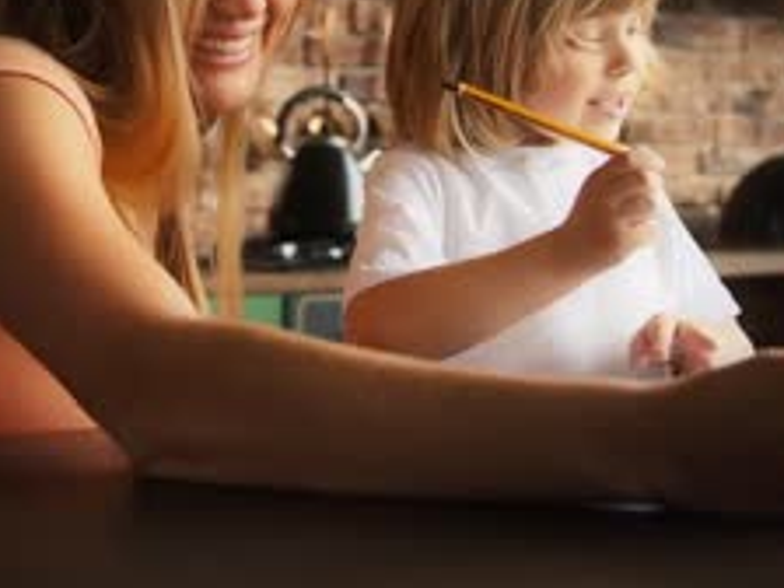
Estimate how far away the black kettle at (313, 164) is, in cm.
286.5
